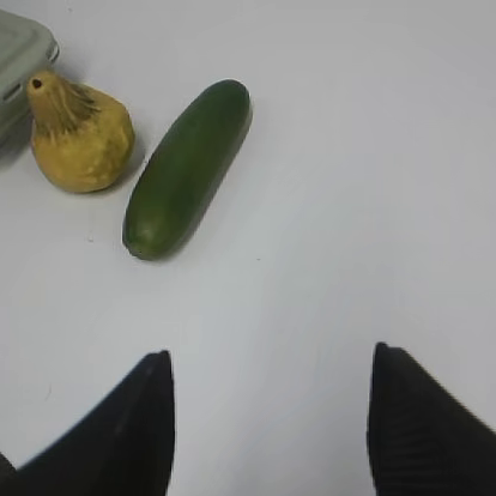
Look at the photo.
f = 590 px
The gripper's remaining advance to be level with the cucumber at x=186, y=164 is 11.8in.
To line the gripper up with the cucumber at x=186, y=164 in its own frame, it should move 2.1in to the left and 1.2in down.
